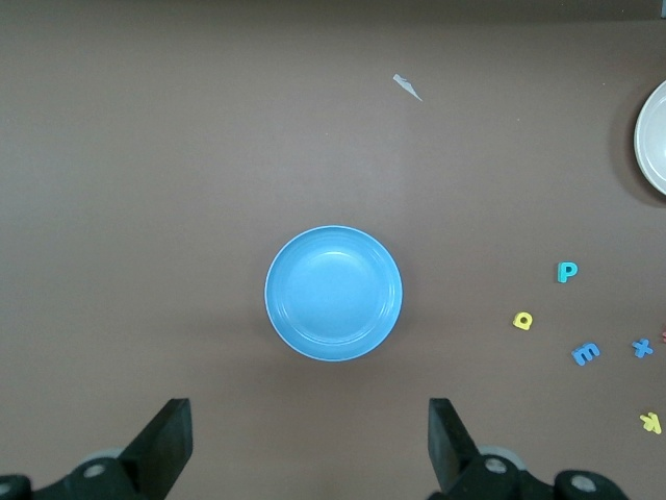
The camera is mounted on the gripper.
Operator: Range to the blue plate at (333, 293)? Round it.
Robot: I'd estimate 60 centimeters.
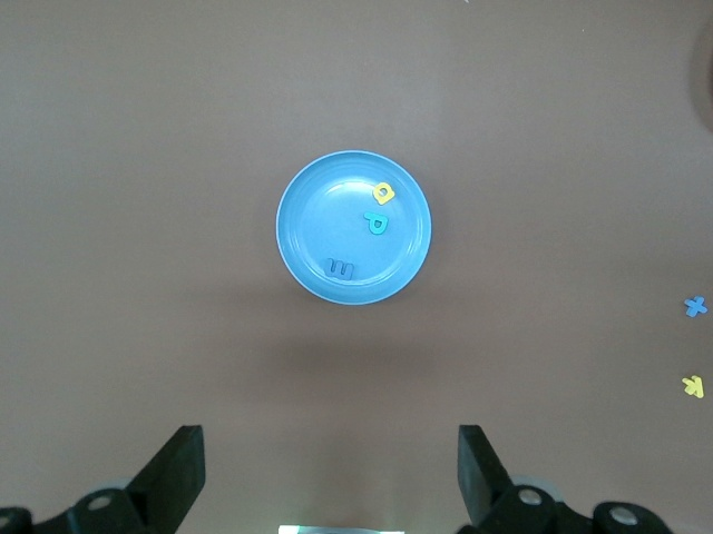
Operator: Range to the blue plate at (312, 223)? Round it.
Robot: I'd estimate 56 centimeters.
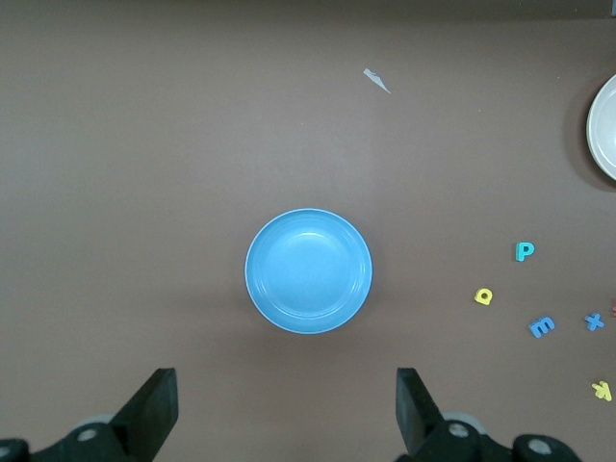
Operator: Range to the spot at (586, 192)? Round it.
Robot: I'd estimate 61 centimeters.
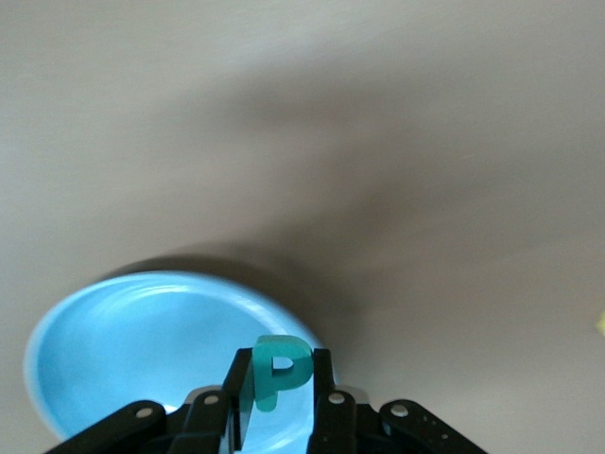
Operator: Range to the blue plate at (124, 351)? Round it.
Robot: I'd estimate 24 centimeters.
